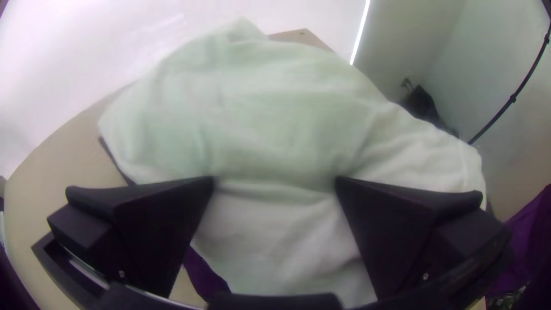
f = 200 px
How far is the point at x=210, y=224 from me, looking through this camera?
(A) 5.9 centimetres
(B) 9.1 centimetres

B

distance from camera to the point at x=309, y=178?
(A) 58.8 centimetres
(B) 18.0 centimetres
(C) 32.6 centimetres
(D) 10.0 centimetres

D

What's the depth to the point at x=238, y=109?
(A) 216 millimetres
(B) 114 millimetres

B

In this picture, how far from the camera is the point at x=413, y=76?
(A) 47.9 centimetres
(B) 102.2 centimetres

B

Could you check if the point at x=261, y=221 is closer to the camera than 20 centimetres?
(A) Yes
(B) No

A

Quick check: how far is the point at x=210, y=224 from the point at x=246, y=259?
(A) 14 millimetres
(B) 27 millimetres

B

